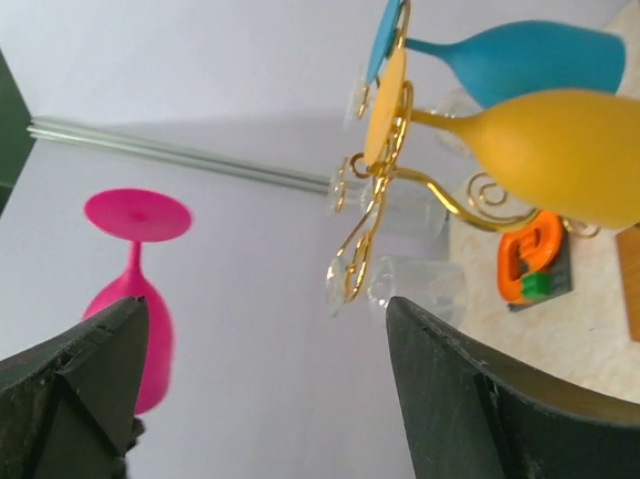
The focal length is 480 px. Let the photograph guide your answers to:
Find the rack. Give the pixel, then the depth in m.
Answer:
[377,194], 0.408 m

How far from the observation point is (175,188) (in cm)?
101.3

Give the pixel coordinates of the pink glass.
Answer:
(159, 354)

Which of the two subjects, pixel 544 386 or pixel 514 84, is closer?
pixel 544 386

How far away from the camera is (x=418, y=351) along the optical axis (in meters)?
0.120

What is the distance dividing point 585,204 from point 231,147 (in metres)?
0.811

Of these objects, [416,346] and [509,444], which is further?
[416,346]

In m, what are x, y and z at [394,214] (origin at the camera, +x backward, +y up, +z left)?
(-1.107, 0.056, -0.165)

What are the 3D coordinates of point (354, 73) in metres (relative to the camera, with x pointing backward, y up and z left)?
(-0.805, 0.277, -0.055)

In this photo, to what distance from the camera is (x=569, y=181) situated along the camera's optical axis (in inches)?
11.69

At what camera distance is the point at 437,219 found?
111.8 cm

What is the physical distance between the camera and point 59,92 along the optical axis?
0.907 m

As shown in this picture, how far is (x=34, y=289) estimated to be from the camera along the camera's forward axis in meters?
0.863

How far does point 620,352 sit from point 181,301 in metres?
0.704

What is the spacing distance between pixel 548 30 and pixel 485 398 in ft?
1.192

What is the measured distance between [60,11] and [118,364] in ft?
2.712

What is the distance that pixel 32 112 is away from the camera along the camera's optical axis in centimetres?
96.6

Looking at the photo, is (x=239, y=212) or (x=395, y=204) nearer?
(x=239, y=212)

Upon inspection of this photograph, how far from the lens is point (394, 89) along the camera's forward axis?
0.292m
